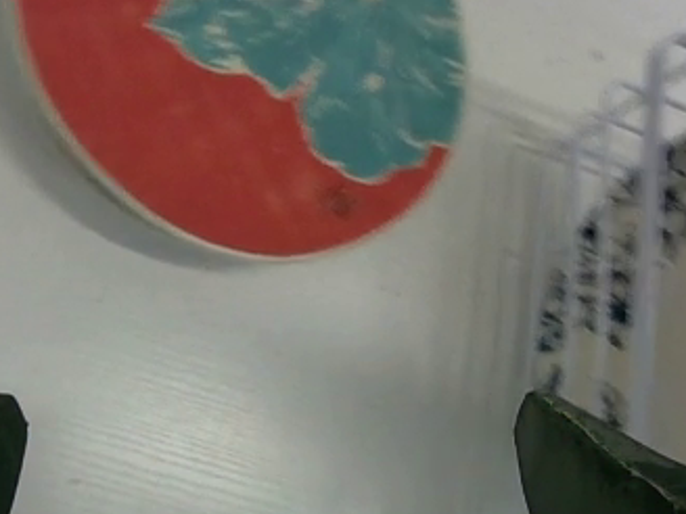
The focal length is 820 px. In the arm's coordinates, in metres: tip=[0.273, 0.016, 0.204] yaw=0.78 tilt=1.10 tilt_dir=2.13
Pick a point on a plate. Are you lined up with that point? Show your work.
Plate: pixel (237, 7)
Spot straight below the gripper: (82, 441)
Offset right in the image ≈ 0.055 m
Offset up in the image ≈ 0.192 m
Image right, in the arm's axes = (cos(yaw), sin(yaw)) = (cos(0.78), sin(0.78)) = (0.711, 0.703)
Image up, in the arm's axes = (-sin(yaw), cos(yaw)) = (-0.703, 0.711)
Move = offset right × image right + offset up × image up = 0.055 × (0.711, 0.703) + 0.192 × (-0.703, 0.711) = (-0.096, 0.175) m
Goal = tip + move = (0.273, 0.016) + (-0.096, 0.175) = (0.177, 0.191) m
Distance to move = √((-0.096)² + 0.175²) = 0.200 m
Lined up (within 0.02 m)? 0.200 ≥ 0.02, so no
